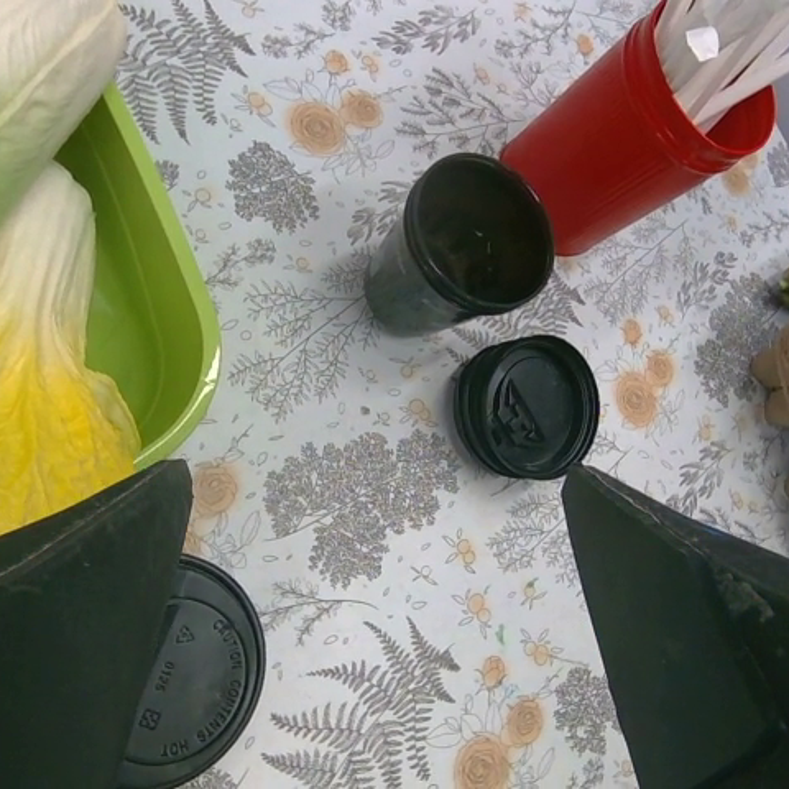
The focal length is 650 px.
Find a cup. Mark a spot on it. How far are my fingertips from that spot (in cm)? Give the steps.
Where the fingertips would meet: at (377, 478), depth ≈ 14.9 cm
Cup: at (467, 253), depth ≈ 41.0 cm
Forward = object depth - fingertip depth = 41.0 - 14.9 = 26.1 cm
Right of the fingertips ≈ 5.5 cm
Down from the fingertips ≈ -11.1 cm
Total distance = sqrt(forward^2 + right^2 + down^2) = sqrt(26.1^2 + 5.5^2 + (-11.1)^2) = 28.9 cm
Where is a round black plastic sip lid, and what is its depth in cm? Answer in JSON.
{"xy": [201, 697], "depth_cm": 24.8}
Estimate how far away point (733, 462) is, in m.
0.541
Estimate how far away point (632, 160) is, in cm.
39.5
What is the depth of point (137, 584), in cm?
12.0
